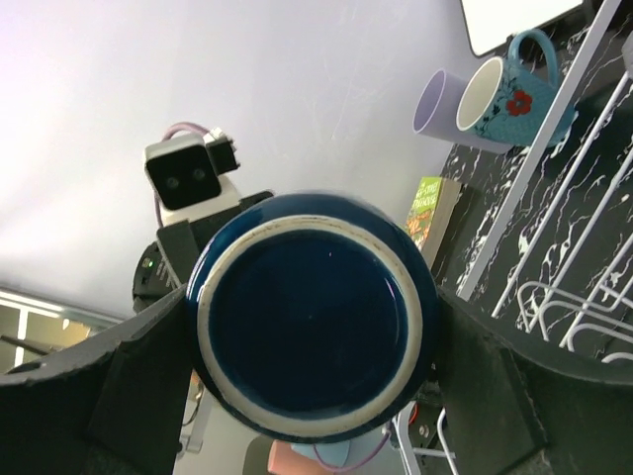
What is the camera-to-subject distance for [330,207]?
0.113 metres

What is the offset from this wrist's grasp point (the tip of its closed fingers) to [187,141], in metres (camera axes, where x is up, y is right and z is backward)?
(0.085, -0.085, -0.102)

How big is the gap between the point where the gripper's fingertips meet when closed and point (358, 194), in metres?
0.646

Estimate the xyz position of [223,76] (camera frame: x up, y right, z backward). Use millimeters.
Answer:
(298, -176, -695)

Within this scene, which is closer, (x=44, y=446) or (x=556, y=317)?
(x=44, y=446)

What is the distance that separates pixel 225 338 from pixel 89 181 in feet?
2.553

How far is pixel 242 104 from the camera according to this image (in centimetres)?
71.4

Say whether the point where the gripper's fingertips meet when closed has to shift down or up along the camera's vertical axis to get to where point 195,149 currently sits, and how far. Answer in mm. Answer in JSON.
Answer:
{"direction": "up", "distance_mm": 79}

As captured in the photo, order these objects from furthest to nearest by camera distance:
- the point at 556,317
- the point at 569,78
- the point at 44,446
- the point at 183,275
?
the point at 556,317 > the point at 569,78 > the point at 183,275 > the point at 44,446

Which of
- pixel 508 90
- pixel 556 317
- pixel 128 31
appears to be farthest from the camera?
pixel 128 31

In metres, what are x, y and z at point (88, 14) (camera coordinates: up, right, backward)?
(0.386, -0.394, -0.650)

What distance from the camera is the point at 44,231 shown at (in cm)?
78.8

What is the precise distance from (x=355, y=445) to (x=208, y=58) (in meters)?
0.760

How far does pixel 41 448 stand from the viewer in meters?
0.061

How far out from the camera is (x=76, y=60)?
26.60 inches

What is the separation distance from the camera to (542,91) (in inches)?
15.83

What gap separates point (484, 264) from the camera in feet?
1.022

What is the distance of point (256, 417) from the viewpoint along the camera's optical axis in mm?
120

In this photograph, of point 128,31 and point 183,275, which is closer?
point 183,275

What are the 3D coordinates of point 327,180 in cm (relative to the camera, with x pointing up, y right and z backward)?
(12.1, 1.5, -76.8)

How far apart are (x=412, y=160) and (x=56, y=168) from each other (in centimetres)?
69.3

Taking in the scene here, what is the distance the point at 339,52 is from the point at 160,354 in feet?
2.280

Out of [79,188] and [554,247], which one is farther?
[79,188]

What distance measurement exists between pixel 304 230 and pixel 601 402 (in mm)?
77

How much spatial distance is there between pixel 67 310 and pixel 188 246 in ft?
2.574

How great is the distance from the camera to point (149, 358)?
9.5 centimetres

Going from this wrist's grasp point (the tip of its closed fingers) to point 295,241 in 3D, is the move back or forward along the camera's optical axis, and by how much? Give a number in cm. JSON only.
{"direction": "back", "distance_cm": 3.5}
